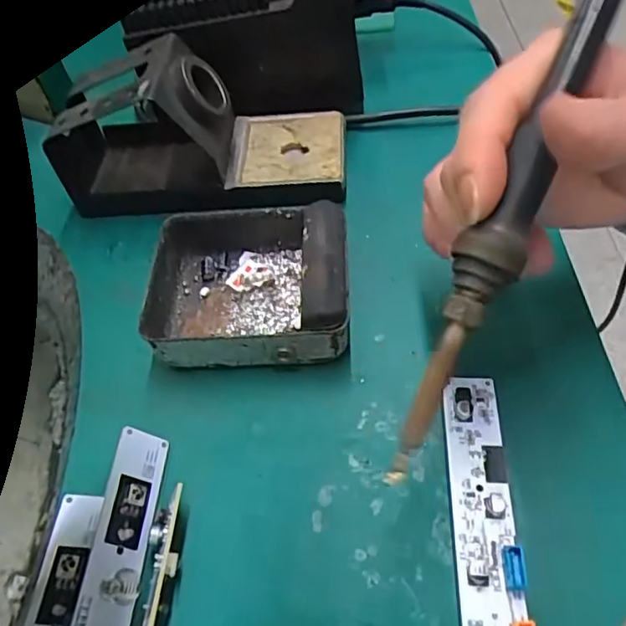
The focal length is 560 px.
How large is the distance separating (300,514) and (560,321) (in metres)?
0.15

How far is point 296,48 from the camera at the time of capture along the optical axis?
0.34 m

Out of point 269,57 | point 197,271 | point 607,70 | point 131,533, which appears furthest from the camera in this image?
point 269,57

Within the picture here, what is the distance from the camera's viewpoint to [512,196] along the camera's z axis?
170 mm

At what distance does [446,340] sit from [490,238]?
0.03m

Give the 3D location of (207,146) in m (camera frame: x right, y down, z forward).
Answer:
(-0.057, -0.090, 0.301)

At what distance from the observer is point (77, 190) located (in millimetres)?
326

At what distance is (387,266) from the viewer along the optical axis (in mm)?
289

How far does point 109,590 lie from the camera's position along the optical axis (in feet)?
0.65

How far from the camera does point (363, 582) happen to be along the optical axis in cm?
19.9

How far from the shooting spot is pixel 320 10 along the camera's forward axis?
322 mm

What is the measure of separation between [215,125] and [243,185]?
0.119 feet

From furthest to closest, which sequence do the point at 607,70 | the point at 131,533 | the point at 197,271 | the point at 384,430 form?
the point at 197,271 → the point at 384,430 → the point at 131,533 → the point at 607,70

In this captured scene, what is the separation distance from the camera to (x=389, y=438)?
234 millimetres

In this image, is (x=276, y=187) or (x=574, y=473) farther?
(x=276, y=187)

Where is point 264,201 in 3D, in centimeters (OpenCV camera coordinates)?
(-2.8, -6.5, 32.4)

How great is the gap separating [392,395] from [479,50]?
28.9 cm

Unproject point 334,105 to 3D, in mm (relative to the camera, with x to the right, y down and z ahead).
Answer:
(14, -138, 369)

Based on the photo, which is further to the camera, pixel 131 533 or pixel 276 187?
pixel 276 187

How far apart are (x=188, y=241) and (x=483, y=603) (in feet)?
0.70

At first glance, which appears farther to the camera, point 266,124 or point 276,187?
point 266,124

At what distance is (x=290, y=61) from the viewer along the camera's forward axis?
34.6cm

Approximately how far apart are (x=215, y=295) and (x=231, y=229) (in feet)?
0.12
